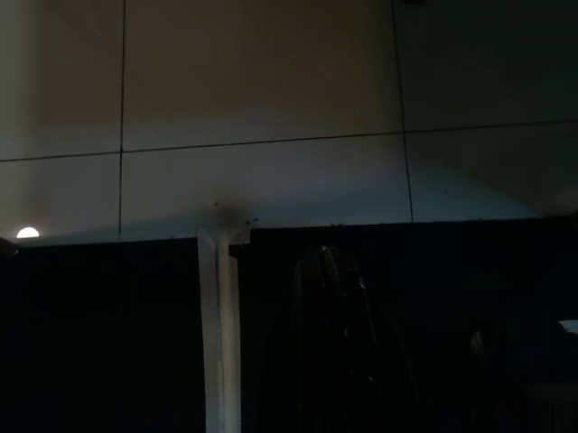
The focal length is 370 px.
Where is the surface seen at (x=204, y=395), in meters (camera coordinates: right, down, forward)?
(-0.140, 0.291, 0.587)

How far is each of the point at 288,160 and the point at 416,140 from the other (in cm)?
23.0

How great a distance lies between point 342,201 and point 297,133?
15.0 centimetres

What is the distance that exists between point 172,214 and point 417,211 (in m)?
0.424

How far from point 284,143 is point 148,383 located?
1.525 feet

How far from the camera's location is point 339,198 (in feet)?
2.070

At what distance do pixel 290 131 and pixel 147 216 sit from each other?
0.971 feet

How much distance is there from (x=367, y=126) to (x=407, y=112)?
0.078 metres

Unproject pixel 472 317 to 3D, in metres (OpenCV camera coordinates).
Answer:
(0.293, 0.164, 0.584)

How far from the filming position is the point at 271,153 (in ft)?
2.137

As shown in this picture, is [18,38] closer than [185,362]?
No

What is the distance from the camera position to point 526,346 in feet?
1.880

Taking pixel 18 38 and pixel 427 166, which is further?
pixel 18 38

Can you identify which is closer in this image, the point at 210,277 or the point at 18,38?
the point at 210,277

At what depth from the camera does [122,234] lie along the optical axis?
64.0 cm

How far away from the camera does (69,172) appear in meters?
0.671

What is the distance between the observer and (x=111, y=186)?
661 mm

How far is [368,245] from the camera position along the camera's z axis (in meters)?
0.614

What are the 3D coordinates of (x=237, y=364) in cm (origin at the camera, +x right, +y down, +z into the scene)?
(-8.8, 24.3, 59.2)

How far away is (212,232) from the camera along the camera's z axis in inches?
24.79

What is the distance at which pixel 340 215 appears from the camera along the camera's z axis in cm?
62.6
